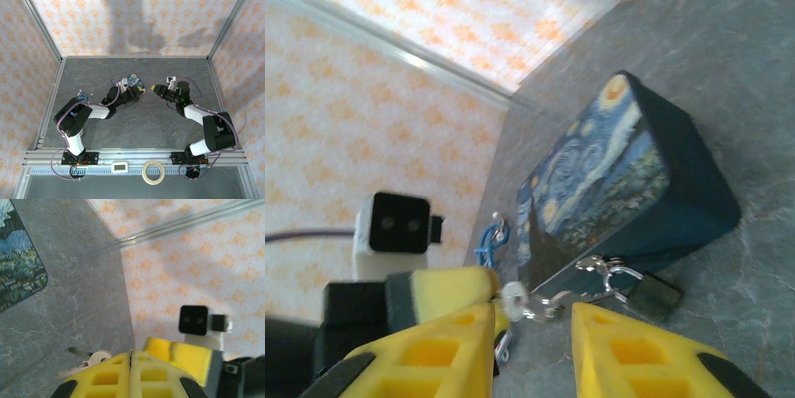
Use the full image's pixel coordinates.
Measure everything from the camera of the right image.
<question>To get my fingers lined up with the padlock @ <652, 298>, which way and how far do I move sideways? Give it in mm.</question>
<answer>83 millimetres to the right</answer>
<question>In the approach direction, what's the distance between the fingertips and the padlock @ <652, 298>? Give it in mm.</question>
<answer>105 millimetres</answer>
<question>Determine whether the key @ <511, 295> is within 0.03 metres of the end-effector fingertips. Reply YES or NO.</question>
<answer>NO</answer>
